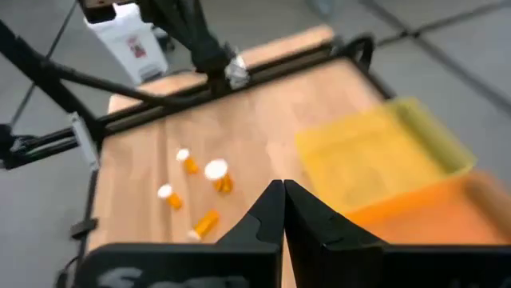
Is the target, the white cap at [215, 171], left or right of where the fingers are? left
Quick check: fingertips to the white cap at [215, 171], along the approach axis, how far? 35.3cm
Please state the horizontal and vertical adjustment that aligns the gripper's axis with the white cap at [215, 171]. 9.0cm left, then 16.7cm down
